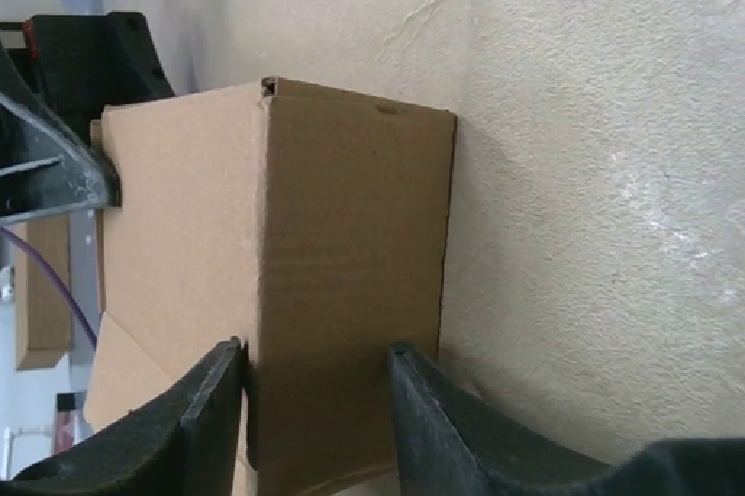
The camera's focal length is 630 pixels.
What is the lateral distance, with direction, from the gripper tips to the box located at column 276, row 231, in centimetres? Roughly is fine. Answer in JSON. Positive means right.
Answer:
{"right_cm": -1}
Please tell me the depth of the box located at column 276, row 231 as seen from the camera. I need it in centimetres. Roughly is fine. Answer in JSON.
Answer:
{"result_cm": 13}
